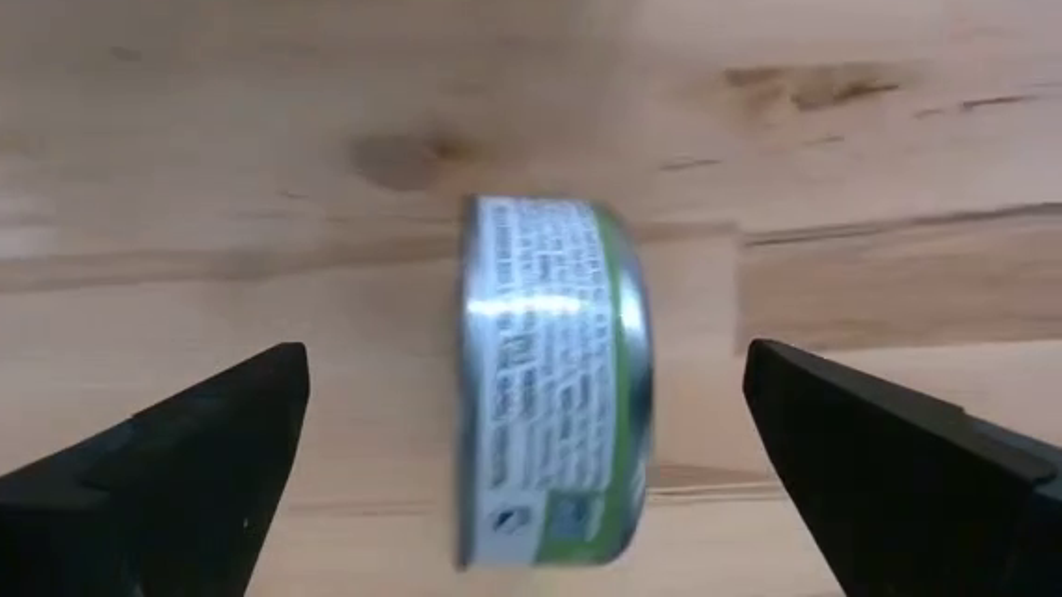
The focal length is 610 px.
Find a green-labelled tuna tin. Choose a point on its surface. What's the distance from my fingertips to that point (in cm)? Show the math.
Where the fingertips would meet: at (536, 366), depth: about 10.9 cm
Green-labelled tuna tin: at (555, 335), depth: about 11.1 cm
Forward = object depth - fingertip depth = 11.1 - 10.9 = 0.2 cm
Right of the fingertips: about 0.4 cm
Down from the fingertips: about -0.5 cm
Distance = sqrt(forward^2 + right^2 + down^2) = sqrt(0.2^2 + 0.4^2 + (-0.5)^2) = 0.7 cm
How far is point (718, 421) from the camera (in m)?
0.199
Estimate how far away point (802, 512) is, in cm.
9.2
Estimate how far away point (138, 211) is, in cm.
18.8
